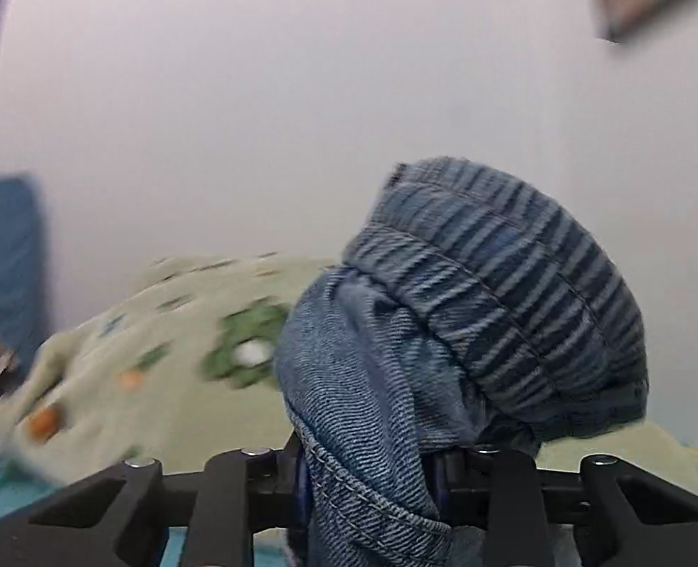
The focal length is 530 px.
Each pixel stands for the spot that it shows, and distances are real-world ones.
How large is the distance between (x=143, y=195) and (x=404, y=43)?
0.688m

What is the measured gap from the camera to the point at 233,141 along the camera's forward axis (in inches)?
44.43

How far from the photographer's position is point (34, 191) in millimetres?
1061

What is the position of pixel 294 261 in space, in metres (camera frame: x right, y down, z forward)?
(-0.101, -0.041, 0.973)

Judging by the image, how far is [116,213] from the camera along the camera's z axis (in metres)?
1.118

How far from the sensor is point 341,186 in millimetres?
1148

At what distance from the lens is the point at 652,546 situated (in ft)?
0.183

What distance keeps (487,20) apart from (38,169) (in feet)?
3.739

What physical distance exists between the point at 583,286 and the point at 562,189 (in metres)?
1.162

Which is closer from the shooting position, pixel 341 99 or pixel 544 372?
pixel 544 372

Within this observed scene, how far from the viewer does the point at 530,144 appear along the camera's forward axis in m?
1.170

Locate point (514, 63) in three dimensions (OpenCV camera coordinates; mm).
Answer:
(393, -532, 1155)

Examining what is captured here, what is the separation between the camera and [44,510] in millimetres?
69

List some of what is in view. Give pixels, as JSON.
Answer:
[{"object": "jeans", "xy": [440, 346]}]

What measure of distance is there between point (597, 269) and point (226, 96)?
1.152 meters

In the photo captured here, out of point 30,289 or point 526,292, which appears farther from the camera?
point 30,289

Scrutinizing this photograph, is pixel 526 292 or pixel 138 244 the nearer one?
pixel 526 292

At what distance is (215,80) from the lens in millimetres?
1118
